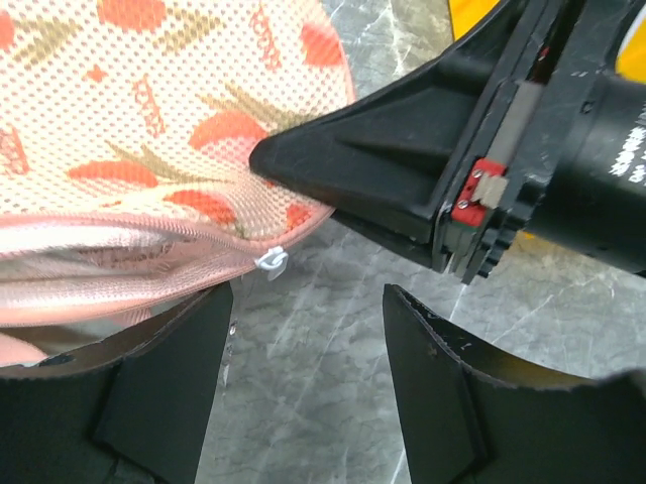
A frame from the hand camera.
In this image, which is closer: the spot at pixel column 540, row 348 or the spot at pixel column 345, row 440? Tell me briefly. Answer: Going with the spot at pixel column 345, row 440.
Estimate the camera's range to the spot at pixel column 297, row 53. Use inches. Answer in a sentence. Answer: The depth is 6.1 inches.
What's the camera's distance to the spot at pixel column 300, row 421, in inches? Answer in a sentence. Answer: The spot at pixel column 300, row 421 sits about 8.7 inches away.
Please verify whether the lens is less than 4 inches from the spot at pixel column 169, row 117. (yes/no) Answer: no
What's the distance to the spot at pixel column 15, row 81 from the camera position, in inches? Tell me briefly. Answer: 5.1 inches.
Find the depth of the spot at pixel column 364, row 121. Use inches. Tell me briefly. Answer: Somewhere near 5.8 inches.
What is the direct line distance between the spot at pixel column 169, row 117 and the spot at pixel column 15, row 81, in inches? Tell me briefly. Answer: Roughly 1.9 inches in a straight line.
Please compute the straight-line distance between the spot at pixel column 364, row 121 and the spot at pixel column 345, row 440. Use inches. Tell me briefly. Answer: Around 7.1 inches.
